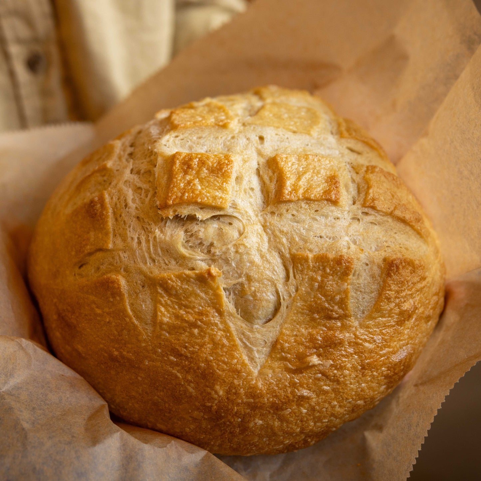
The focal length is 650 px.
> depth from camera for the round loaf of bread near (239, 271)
33.8cm
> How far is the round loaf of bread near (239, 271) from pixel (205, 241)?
2.4cm
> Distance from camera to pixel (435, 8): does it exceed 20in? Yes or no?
No
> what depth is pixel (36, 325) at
37.9cm
